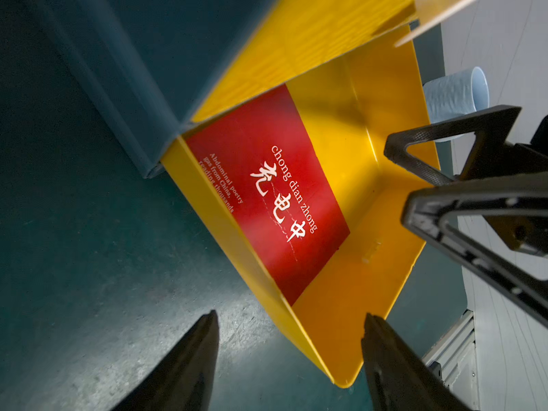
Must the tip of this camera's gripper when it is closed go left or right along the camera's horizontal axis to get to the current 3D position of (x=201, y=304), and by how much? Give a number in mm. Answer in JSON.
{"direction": "left", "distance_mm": 72}

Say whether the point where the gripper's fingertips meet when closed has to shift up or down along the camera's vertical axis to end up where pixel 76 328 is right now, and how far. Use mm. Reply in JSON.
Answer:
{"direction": "down", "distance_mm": 31}

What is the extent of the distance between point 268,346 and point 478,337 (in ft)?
2.125

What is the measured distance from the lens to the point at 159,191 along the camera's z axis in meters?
0.198

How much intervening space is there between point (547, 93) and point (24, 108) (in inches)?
29.31

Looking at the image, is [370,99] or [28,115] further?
[370,99]

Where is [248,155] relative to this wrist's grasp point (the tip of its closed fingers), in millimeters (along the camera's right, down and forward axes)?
(-27, -84, 78)

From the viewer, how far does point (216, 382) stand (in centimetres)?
22.4

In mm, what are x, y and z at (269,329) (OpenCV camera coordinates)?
(-3, 125, 251)

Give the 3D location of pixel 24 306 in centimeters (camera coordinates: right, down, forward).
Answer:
(-15.8, 6.0, 16.1)

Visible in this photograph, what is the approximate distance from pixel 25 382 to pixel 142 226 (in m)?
0.109

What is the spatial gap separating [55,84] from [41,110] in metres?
0.019

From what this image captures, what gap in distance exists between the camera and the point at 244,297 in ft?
0.775

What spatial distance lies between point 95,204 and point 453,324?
0.686m

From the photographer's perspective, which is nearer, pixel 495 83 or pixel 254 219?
pixel 254 219

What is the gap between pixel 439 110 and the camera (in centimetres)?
40.0

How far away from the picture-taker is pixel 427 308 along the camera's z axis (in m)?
0.436

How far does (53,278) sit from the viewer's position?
168 millimetres

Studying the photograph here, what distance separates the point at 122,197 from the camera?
0.186 m

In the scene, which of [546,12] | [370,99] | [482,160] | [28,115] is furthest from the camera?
[546,12]

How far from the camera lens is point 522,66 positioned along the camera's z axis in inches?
16.42

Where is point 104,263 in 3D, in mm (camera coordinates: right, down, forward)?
(-123, 40, 181)

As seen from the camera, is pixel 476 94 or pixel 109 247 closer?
pixel 109 247

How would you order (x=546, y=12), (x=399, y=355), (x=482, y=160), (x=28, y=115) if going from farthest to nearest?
(x=546, y=12) > (x=28, y=115) > (x=482, y=160) > (x=399, y=355)

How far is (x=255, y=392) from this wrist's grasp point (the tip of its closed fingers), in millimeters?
200

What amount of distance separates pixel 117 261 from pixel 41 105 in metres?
0.110

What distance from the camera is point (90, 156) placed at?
0.581ft
